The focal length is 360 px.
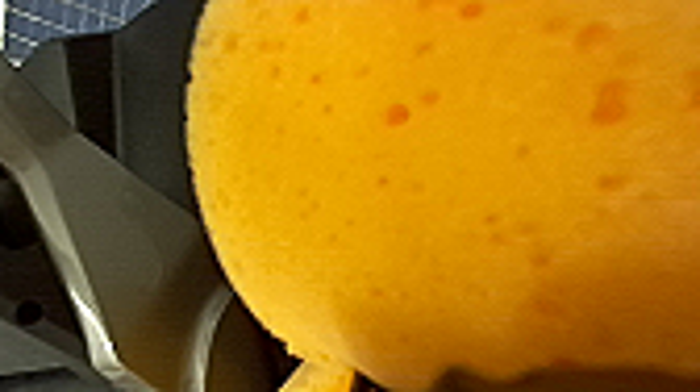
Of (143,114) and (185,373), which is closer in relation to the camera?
(185,373)

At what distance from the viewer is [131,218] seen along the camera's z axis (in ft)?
0.531

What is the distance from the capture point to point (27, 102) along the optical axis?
0.486 feet

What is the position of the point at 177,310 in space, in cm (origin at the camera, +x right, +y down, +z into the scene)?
(-7.1, 4.9, 15.8)

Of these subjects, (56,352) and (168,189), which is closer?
(56,352)

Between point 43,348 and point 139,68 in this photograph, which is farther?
point 139,68

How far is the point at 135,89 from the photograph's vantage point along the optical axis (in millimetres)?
339

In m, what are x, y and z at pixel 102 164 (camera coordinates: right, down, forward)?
(-0.108, -0.016, 0.164)

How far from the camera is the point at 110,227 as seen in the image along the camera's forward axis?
15.5 centimetres

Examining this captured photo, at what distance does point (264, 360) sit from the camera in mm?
184

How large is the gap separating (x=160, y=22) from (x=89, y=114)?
0.350ft

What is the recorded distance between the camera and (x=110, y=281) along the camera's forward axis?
14.5 cm

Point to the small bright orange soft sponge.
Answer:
(447, 189)

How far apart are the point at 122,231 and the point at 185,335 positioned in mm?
53

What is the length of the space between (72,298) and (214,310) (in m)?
0.055

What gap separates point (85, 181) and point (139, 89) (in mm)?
215

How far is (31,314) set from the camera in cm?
13.3

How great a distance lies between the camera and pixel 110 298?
143 mm
